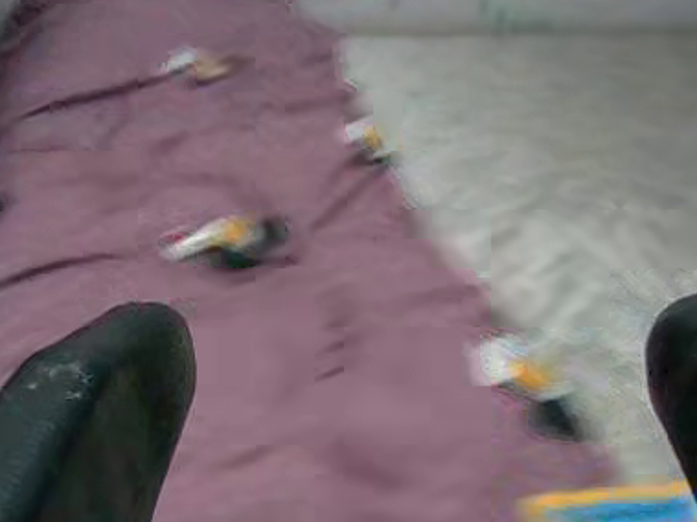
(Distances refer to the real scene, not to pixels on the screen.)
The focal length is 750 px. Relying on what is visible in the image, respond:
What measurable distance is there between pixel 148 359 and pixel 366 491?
0.428 metres

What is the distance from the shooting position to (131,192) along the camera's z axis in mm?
836

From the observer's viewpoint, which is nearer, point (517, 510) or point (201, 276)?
point (517, 510)

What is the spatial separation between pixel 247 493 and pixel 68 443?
17.36 inches

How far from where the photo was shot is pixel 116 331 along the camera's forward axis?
0.087 meters

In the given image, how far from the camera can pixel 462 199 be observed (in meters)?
0.918

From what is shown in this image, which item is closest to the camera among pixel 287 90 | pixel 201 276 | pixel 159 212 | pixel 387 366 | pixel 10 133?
pixel 387 366

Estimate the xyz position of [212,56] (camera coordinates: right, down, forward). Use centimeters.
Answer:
(-20.4, -30.7, 115.4)

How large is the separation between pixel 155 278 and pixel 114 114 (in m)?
0.374

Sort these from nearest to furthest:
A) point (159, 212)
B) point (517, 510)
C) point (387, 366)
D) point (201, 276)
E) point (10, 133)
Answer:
point (517, 510), point (387, 366), point (201, 276), point (159, 212), point (10, 133)

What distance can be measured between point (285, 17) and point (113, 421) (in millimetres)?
1247

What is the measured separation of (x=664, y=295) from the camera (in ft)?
2.500

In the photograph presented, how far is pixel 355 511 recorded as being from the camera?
0.459m

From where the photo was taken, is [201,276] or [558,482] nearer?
[558,482]

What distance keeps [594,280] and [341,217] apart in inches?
10.88

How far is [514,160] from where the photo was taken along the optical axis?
1.016 meters

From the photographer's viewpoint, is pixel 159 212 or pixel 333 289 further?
pixel 159 212

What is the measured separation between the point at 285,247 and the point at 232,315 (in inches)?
4.69

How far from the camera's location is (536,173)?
98.5 centimetres

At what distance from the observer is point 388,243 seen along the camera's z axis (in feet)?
2.510

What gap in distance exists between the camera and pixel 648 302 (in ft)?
2.467

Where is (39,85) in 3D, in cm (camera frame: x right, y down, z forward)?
(-40.7, -23.0, 101.7)

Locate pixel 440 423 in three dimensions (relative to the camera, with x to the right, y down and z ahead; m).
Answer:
(0.070, 0.124, 0.561)
